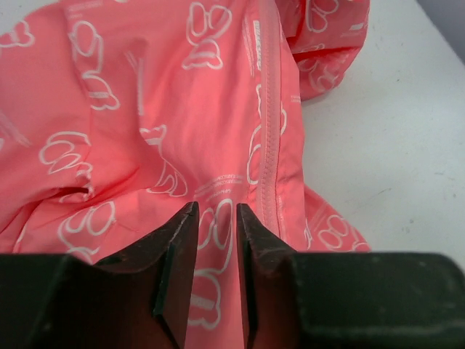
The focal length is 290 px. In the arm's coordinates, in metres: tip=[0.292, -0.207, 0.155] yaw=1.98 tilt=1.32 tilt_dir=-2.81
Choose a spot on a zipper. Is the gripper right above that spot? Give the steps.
Zipper: at (267, 205)
Going straight down, the gripper lands at: (211, 215)
Gap right in the picture ≈ 0.039 m
Gap up in the picture ≈ 0.012 m
Picture right, in the arm's axes = (cos(yaw), sin(yaw)) = (cos(1.98), sin(1.98)) = (-0.398, 0.917)
Picture up, in the arm's axes = (-sin(yaw), cos(yaw)) = (-0.917, -0.398)
Move = gap right · picture right + gap up · picture up = 0.039 · (-0.398, 0.917) + 0.012 · (-0.917, -0.398) = (-0.027, 0.031) m
Goal = tip + move = (0.292, -0.207) + (-0.027, 0.031) = (0.265, -0.176) m
Length of the move = √((-0.027)² + 0.031²) = 0.041 m
Lined up (within 0.02 m)? 0.041 ≥ 0.02, so no
